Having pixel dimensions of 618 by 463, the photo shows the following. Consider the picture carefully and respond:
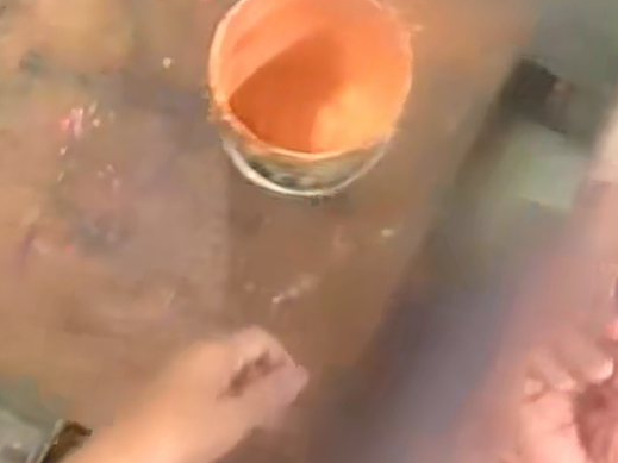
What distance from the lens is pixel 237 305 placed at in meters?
0.669

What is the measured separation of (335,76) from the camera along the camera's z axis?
66.7 cm

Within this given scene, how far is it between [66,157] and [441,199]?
0.288m

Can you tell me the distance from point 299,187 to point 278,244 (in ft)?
0.218

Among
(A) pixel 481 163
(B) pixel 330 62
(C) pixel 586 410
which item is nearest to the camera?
(C) pixel 586 410

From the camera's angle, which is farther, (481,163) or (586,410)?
(481,163)

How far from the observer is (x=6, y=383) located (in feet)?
2.153

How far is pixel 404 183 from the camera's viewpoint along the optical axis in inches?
27.58

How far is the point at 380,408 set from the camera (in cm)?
71.4

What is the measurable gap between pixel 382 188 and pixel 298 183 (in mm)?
94

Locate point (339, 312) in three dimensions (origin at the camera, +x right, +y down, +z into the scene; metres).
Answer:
(0.023, 0.060, 0.689)

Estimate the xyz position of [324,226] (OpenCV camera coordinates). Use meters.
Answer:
(0.011, -0.004, 0.675)

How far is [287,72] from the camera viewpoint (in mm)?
643

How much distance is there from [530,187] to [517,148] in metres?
0.033

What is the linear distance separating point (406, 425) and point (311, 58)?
294 millimetres

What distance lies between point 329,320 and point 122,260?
0.522 feet

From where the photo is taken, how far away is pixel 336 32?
64.3 centimetres

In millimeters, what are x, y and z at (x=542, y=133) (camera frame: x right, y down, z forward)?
(184, -77, 732)

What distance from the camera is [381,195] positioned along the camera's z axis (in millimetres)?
692

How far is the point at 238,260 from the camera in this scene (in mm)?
671

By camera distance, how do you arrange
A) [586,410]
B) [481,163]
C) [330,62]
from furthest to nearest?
[481,163] → [330,62] → [586,410]
